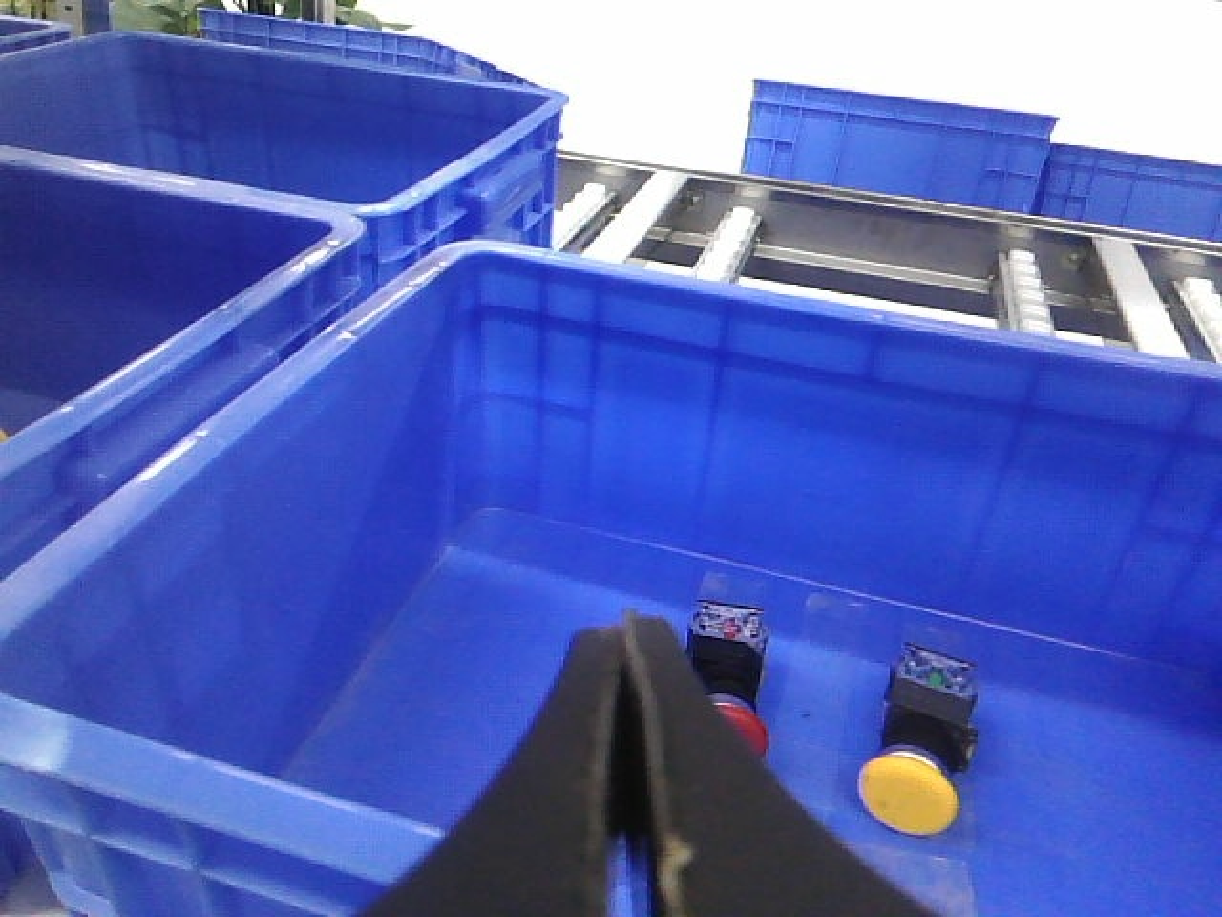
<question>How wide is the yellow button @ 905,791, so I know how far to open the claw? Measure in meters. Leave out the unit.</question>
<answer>0.036</answer>
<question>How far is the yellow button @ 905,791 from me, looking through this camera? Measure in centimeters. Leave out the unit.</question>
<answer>36.8</answer>
